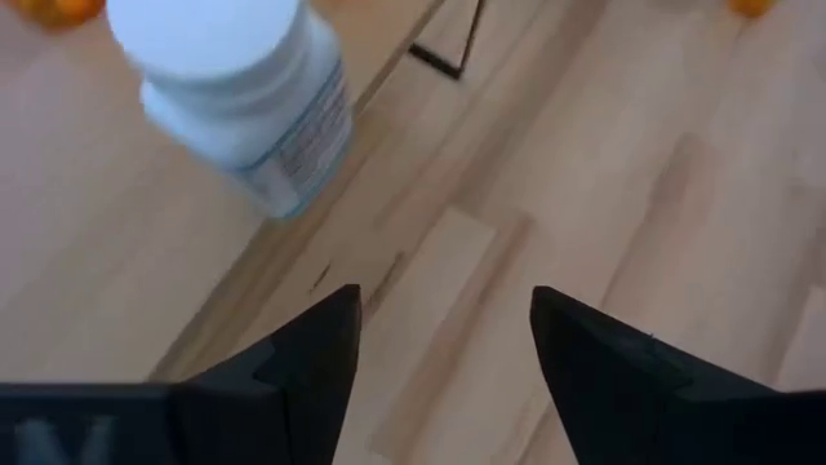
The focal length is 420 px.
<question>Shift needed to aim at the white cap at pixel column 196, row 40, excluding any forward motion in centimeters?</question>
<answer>5.4 cm to the left, then 6.4 cm up.</answer>
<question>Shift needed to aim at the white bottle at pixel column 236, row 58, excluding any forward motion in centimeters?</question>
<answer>4.6 cm to the left, then 6.0 cm up.</answer>
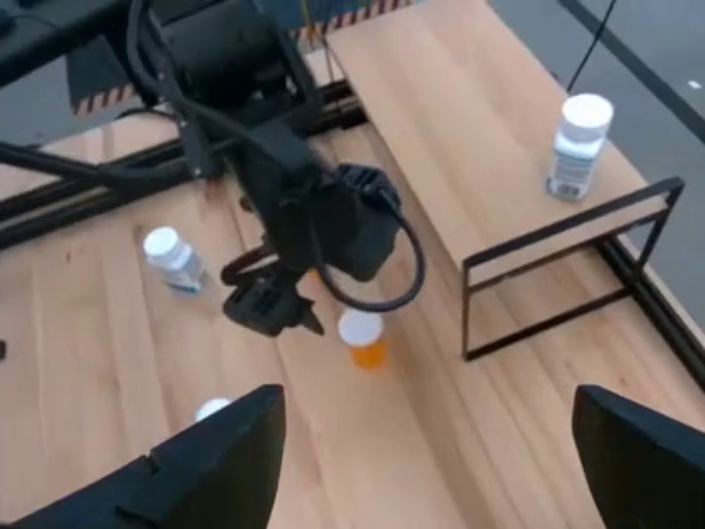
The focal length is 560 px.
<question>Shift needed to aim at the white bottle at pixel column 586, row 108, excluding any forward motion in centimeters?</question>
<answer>15.3 cm to the right, then 5.2 cm up.</answer>
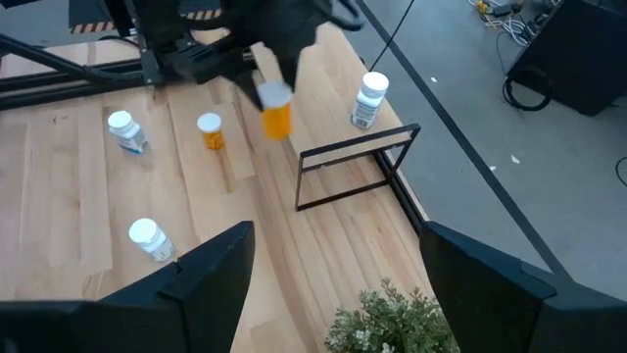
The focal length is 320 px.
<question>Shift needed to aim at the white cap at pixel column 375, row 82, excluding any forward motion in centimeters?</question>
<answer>8.5 cm to the right, then 2.2 cm up.</answer>
